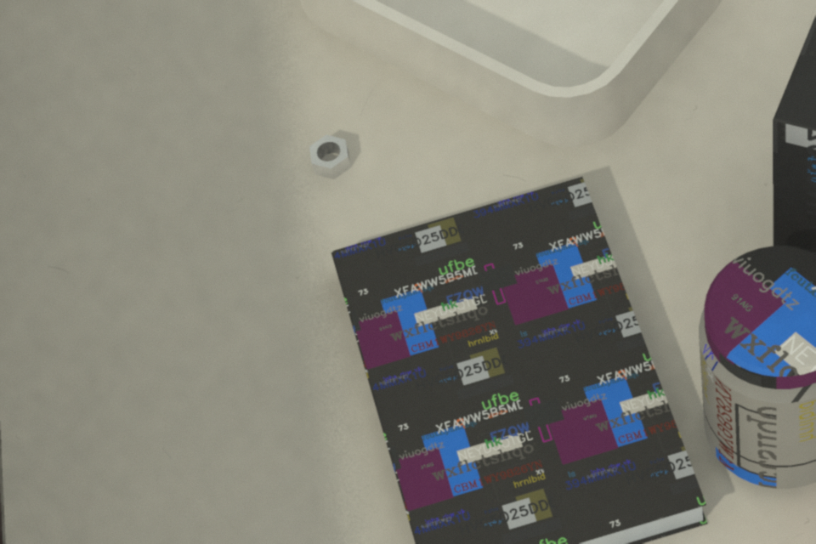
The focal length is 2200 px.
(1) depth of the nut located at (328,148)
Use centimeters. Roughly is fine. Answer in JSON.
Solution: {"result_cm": 115}
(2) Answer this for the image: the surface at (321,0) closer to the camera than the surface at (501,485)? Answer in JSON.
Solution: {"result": false}
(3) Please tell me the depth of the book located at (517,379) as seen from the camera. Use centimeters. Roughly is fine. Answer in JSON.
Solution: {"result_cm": 104}
